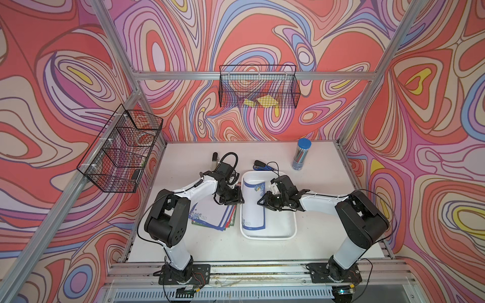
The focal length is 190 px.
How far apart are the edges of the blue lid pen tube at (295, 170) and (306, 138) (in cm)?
20.5
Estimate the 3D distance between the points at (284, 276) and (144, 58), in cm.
113.8
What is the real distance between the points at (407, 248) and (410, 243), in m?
0.049
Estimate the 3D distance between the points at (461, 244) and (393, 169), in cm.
33.6
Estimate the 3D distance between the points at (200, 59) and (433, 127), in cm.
97.5
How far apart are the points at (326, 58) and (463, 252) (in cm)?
86.3
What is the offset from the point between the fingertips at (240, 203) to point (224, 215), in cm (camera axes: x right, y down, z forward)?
-8.2, 6.1, 1.5
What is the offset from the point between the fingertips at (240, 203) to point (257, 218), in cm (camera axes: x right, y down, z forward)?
7.8, 6.6, -1.6
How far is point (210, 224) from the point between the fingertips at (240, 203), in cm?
17.3
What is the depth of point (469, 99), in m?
0.551
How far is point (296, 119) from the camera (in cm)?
115.1
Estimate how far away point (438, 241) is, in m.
0.641
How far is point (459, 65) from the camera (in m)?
0.574
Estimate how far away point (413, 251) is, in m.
0.736
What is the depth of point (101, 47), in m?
0.741
